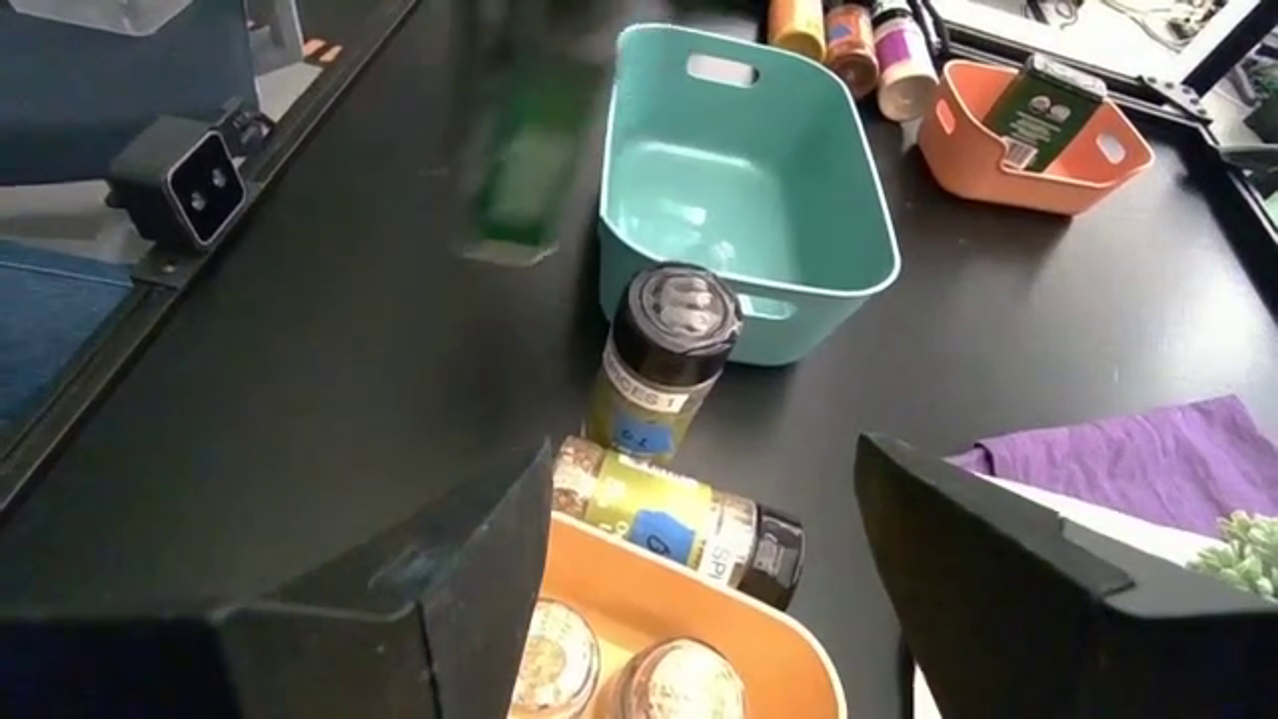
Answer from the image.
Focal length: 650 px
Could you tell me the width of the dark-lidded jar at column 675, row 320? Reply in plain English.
4.2 centimetres or so.
